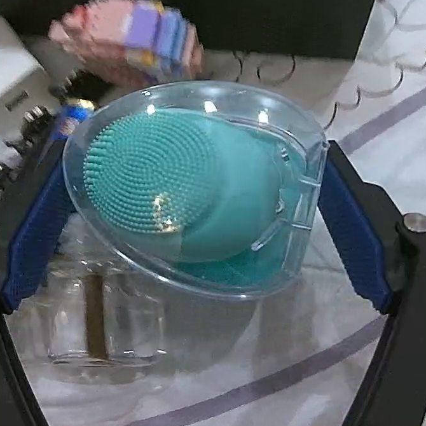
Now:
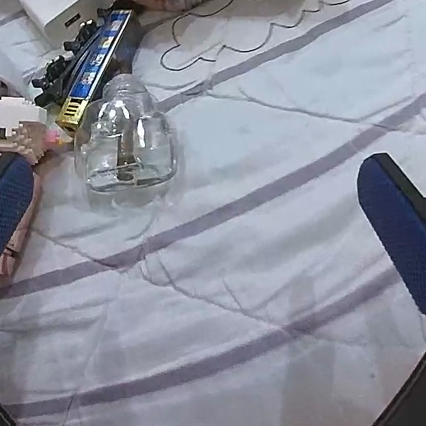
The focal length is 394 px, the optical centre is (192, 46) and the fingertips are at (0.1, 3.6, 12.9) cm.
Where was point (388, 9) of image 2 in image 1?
out of view
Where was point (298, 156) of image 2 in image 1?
[324, 333]
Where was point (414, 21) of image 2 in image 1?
out of view
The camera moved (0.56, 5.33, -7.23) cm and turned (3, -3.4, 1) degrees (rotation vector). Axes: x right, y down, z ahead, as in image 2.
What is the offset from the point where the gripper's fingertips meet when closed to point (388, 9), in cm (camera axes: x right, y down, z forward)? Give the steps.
Match in image 1: out of view, so can't triangulate
Depth ≈ 21.3 cm
Right of the camera ≈ 11.7 cm
Down from the camera ≈ -2.2 cm
Offset = (right, down, depth) - fingertips = (11.7, -2.2, 21.3) - (0.1, 3.6, 12.9) = (11.6, -5.8, 8.4) cm
Is that point where the fingertips would close? no
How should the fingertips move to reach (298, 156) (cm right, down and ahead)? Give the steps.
Match in image 1: (324, 333)
Lens distortion: too large to triangulate
Depth ≈ 16.7 cm
Right of the camera ≈ 4.7 cm
Down from the camera ≈ 4.9 cm
Offset = (right, down, depth) - fingertips = (4.7, 4.9, 16.7) - (0.1, 3.6, 12.9) = (4.6, 1.3, 3.8) cm
Is that point where the fingertips would close? no
